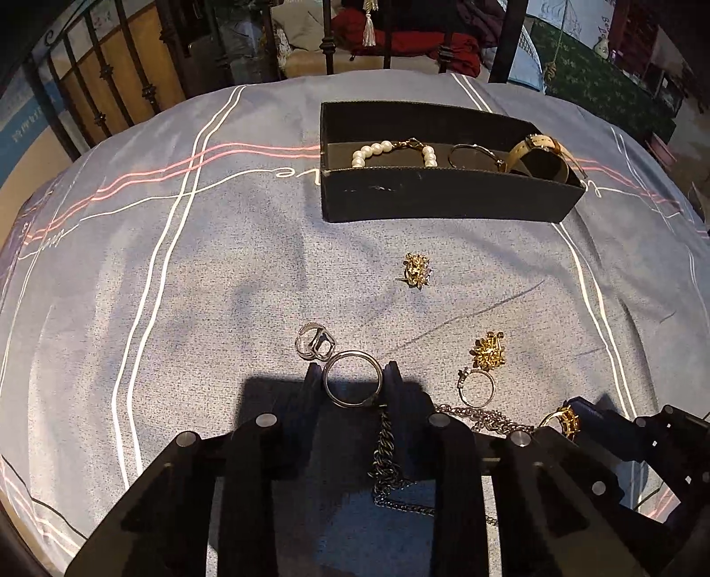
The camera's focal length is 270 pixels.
Measure the straight-line distance from the surface at (512, 395) to the surface at (292, 124). Use a full sentence. -> Measured point to point, the surface at (512, 395) and the surface at (292, 124) are 273 mm apart.
Let me know the depth of the surface at (347, 411). Use a full sentence. -> In camera coordinates, the surface at (347, 411) has a depth of 118 mm.
How far does the camera sit from the surface at (512, 395)? Use a full sentence. -> The surface at (512, 395) appears at a camera distance of 117 mm.
